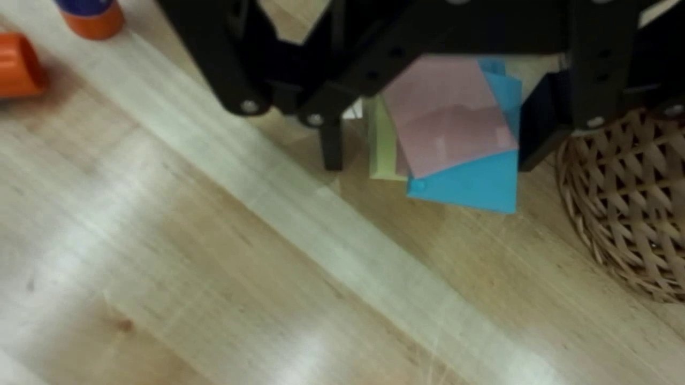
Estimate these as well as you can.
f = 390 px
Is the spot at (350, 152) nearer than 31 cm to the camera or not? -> Yes
